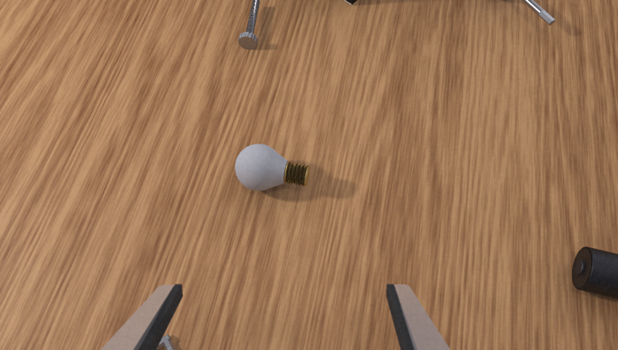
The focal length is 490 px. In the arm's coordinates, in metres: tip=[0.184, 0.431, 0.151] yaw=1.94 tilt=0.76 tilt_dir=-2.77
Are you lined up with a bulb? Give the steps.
Bulb: pixel (267, 168)
Spot straight below the gripper: (295, 335)
Gap right in the picture ≈ -0.015 m
Gap up in the picture ≈ 0.079 m
Picture right, in the arm's axes = (cos(yaw), sin(yaw)) = (cos(1.94), sin(1.94)) = (-0.361, 0.933)
Picture up, in the arm's axes = (-sin(yaw), cos(yaw)) = (-0.933, -0.361)
Move = gap right × picture right + gap up × picture up = -0.015 × (-0.361, 0.933) + 0.079 × (-0.933, -0.361) = (-0.068, -0.043) m
Goal = tip + move = (0.184, 0.431) + (-0.068, -0.043) = (0.116, 0.388) m
Length of the move = √((-0.068)² + (-0.043)²) = 0.080 m
Lined up (within 0.02 m)? 0.080 ≥ 0.02, so no
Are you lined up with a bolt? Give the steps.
Bolt: pixel (249, 36)
Spot straight below the gripper: (295, 335)
Gap right in the picture ≈ -0.030 m
Gap up in the picture ≈ 0.177 m
Picture right, in the arm's axes = (cos(yaw), sin(yaw)) = (cos(1.94), sin(1.94)) = (-0.361, 0.933)
Picture up, in the arm's axes = (-sin(yaw), cos(yaw)) = (-0.933, -0.361)
Move = gap right × picture right + gap up × picture up = -0.030 × (-0.361, 0.933) + 0.177 × (-0.933, -0.361) = (-0.154, -0.092) m
Goal = tip + move = (0.184, 0.431) + (-0.154, -0.092) = (0.030, 0.339) m
Length of the move = √((-0.154)² + (-0.092)²) = 0.179 m
Lined up (within 0.02 m)? 0.179 ≥ 0.02, so no
